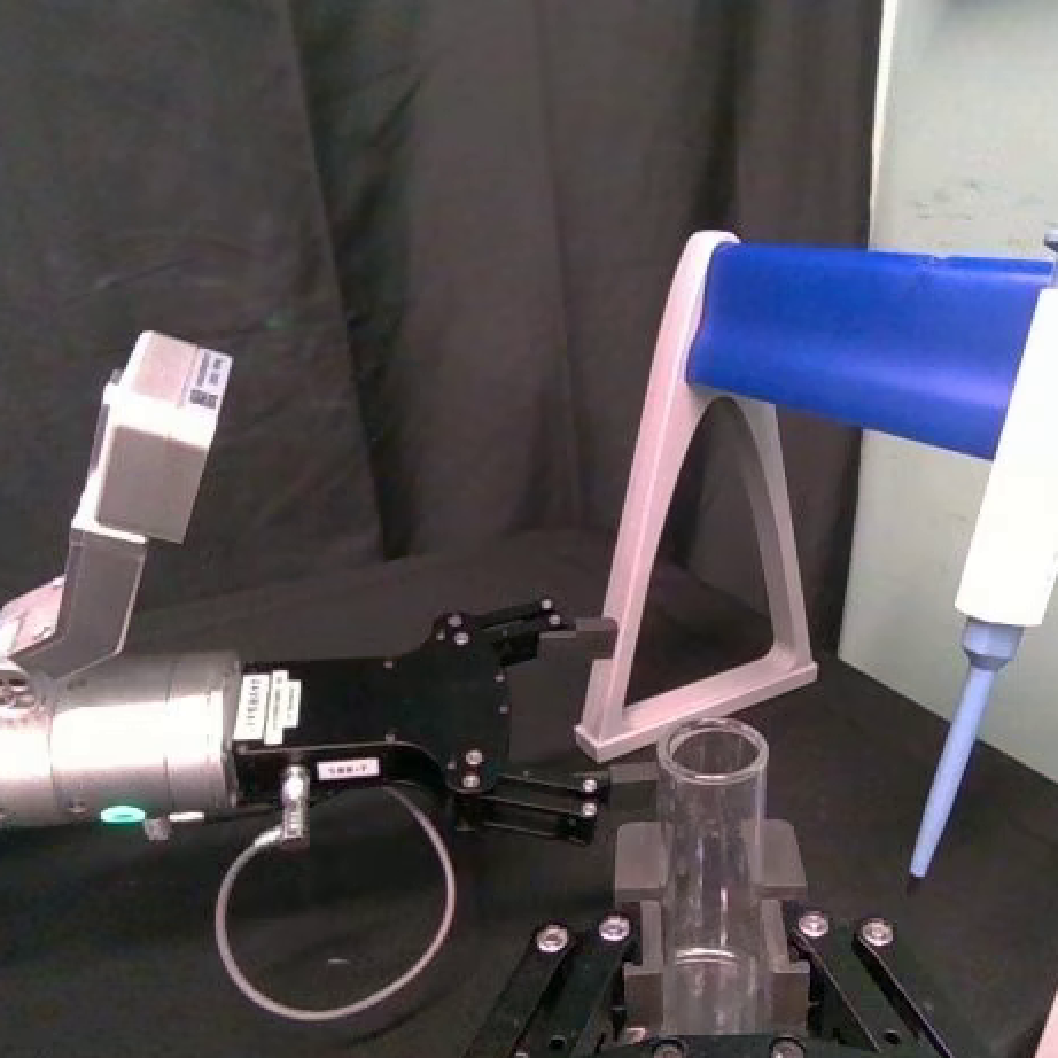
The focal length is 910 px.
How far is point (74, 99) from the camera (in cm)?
56.6
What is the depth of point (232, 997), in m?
0.360
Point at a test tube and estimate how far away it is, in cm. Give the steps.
Location: (714, 758)
Endpoints: (666, 876), (758, 876)
Span in pixels = 758 - 666 = 92 px
True span: about 1.4 cm
Depth = focal length * true span / span in pixels = 910 * 1.4 / 92 = 13.8 cm
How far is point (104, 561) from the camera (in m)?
0.248
